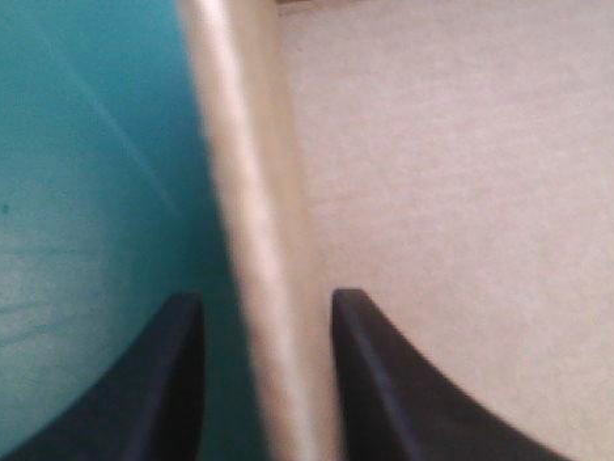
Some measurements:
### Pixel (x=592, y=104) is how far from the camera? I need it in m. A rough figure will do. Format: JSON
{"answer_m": 0.14}

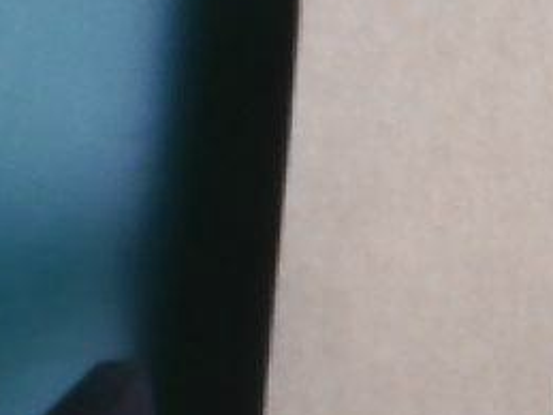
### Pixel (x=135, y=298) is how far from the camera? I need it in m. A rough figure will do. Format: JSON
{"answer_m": 0.16}

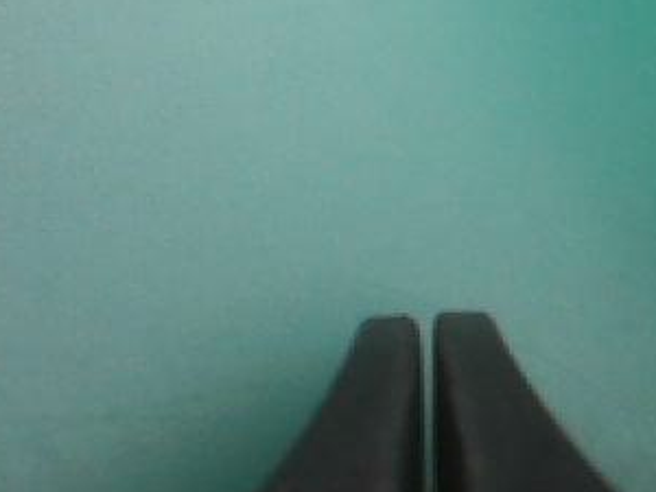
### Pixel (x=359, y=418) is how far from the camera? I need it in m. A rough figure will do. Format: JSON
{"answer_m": 0.09}

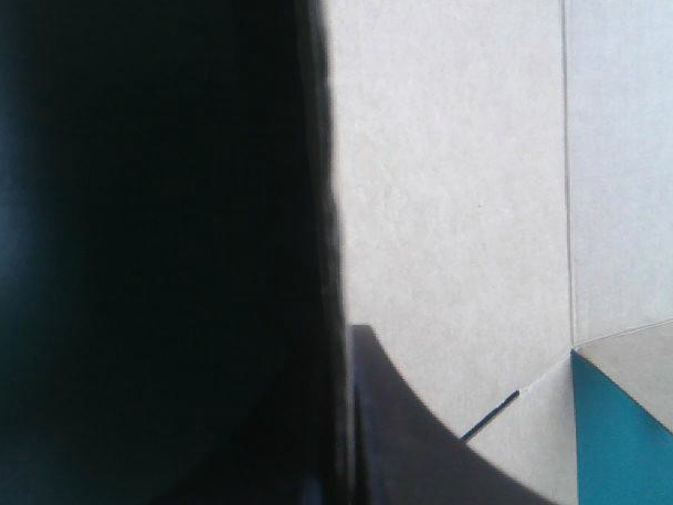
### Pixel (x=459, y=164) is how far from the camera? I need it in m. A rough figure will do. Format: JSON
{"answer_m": 0.20}

